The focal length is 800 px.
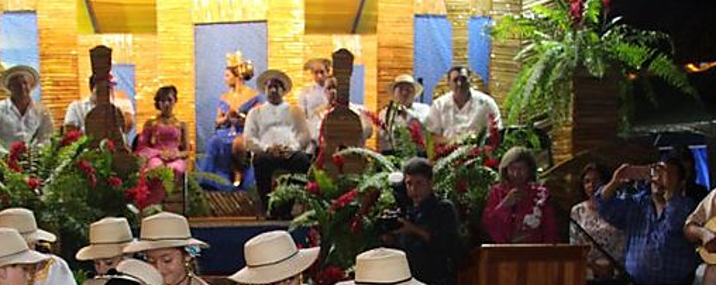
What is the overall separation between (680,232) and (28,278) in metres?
4.69

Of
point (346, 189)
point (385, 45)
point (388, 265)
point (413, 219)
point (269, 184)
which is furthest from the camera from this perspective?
point (385, 45)

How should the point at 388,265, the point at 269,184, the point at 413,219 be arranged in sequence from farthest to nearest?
the point at 269,184
the point at 413,219
the point at 388,265

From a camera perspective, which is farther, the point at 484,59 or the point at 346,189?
the point at 484,59

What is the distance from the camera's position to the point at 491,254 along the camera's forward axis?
5.72 metres

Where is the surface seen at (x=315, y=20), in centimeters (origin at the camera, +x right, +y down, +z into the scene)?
(-85, -239, 1561)

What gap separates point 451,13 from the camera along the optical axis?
1170cm

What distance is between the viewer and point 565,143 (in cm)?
790

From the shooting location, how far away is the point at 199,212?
877 centimetres

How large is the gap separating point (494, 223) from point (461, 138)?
5.64 ft

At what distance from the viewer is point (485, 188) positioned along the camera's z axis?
6.67 meters

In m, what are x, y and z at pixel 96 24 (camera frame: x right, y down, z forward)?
(-5.19, -2.34, 15.54)

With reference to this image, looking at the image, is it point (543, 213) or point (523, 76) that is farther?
point (523, 76)

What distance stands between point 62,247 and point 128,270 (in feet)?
11.0

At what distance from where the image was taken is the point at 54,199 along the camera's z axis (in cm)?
675

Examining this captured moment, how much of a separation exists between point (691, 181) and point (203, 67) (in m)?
7.60

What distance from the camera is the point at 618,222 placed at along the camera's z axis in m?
6.71

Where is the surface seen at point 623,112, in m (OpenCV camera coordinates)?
(2.67, -0.30, 8.21)

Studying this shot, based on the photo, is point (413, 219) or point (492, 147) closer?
point (413, 219)

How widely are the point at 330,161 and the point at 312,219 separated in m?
0.76

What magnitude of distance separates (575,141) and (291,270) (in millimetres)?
4638

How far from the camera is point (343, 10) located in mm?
15166

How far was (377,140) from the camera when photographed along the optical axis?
10.6 metres
